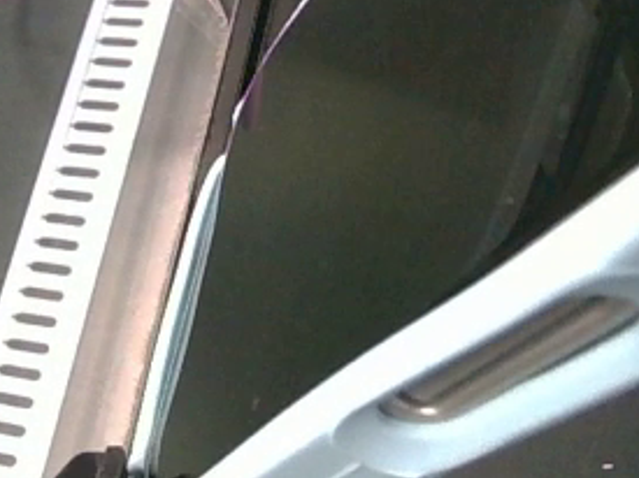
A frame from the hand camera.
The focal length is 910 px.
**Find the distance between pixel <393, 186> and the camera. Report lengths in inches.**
2.9 inches.

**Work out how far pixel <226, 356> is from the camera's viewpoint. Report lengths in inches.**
3.6 inches.

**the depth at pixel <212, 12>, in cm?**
40.7 centimetres.

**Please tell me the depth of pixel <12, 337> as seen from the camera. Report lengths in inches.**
14.1 inches.

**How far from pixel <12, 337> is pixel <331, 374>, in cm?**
31.9 centimetres.

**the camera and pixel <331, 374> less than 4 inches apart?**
Yep.

